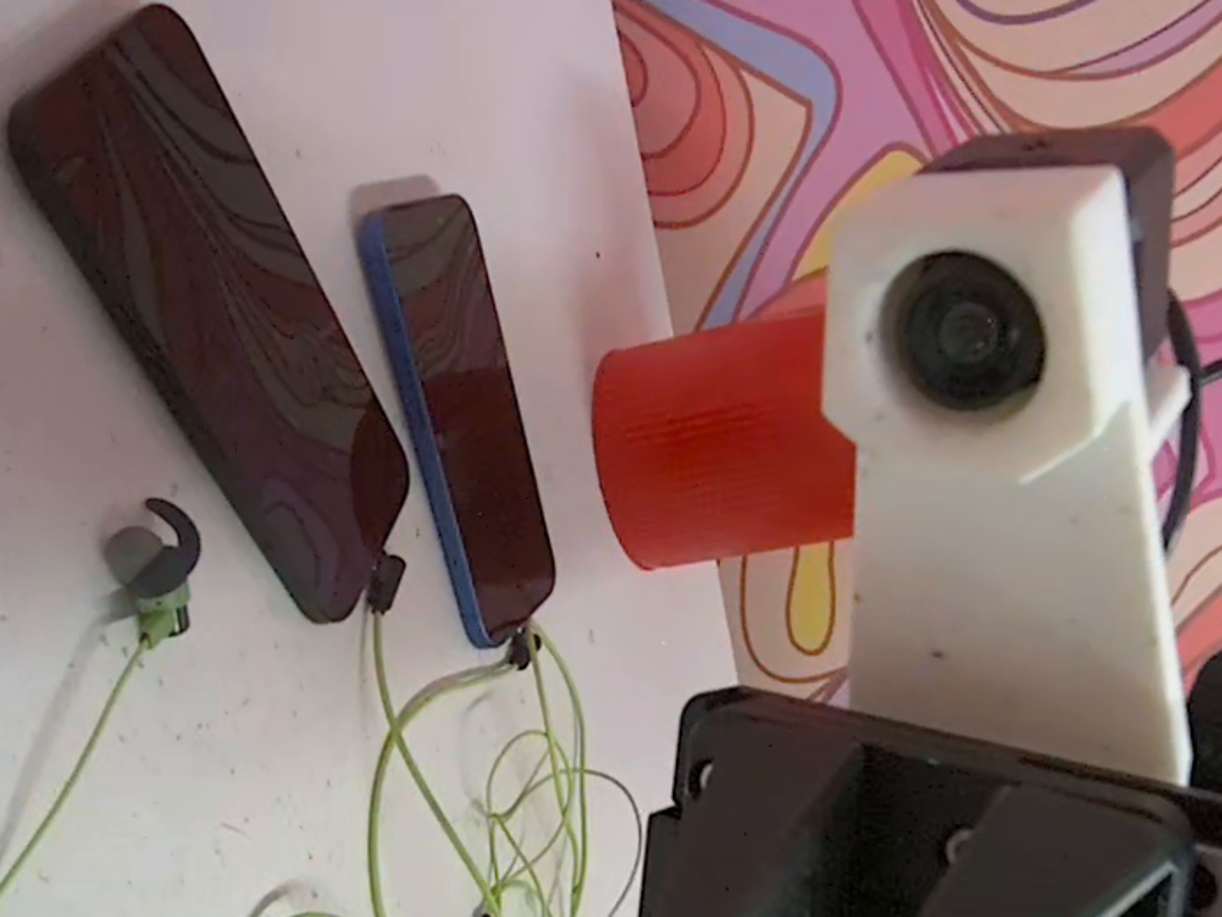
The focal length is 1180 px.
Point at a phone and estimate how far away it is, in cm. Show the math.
Position in the image: (125, 141)
Opposite edges: (76, 63), (386, 538)
Span in pixels = √((386 - 76)² + (538 - 63)²) = 567 px
Physical span ≈ 14.3 cm
Distance = focal length × physical span / span in pixels = 1180 × 14.3 / 567 = 29.8 cm
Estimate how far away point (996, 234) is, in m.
0.147
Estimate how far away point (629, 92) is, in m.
0.725
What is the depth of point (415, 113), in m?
0.430
